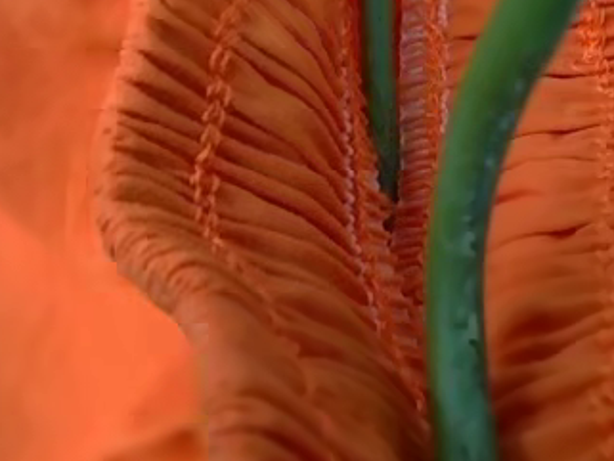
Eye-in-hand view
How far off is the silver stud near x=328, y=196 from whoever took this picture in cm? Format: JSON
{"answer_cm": null}
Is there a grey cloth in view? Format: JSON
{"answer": false}
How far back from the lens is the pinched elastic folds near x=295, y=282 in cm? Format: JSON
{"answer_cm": 11.4}
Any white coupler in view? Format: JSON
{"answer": false}
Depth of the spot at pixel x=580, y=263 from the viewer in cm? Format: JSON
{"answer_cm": 11.8}
